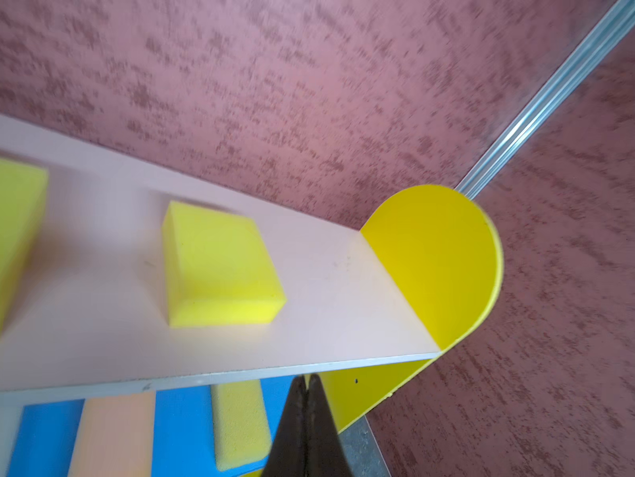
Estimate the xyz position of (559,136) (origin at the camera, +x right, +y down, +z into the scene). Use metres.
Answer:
(0.472, -0.187, 0.544)

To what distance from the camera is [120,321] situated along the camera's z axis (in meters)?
0.14

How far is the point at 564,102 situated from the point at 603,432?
1.780 ft

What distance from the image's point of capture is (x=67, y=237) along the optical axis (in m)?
0.16

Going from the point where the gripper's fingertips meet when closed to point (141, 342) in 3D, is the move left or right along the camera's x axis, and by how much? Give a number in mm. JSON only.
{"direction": "left", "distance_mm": 89}

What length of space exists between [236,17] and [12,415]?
1.438 ft

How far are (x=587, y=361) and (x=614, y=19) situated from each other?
0.55m

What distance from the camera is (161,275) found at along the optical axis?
0.17m

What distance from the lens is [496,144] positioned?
0.59m

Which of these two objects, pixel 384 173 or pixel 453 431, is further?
pixel 453 431

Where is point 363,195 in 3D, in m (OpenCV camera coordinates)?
(0.089, -0.080, 0.536)

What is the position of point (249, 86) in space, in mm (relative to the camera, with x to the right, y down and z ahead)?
(-85, -176, 328)

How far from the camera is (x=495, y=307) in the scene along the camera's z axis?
1.884 ft

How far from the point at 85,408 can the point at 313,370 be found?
27.6cm

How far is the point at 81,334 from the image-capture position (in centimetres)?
12.7

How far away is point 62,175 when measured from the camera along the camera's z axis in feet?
0.61

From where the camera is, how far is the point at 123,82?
27.9 cm

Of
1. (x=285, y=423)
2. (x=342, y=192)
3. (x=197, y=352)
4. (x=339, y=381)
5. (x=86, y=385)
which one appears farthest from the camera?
(x=342, y=192)

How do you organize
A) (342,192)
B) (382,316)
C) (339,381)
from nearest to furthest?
(382,316), (339,381), (342,192)

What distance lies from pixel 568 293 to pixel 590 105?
12.87 inches

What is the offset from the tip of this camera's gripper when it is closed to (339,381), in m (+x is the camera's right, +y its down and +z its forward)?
(0.038, 0.159, 0.330)

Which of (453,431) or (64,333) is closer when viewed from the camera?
(64,333)

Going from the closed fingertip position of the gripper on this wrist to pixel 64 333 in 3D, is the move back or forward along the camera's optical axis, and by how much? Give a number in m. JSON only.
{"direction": "forward", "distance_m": 0.029}

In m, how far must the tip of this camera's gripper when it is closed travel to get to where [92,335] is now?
0.11

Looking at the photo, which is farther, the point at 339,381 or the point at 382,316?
the point at 339,381

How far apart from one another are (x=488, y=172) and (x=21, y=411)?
82.7 centimetres

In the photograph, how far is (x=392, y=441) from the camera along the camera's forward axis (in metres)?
0.69
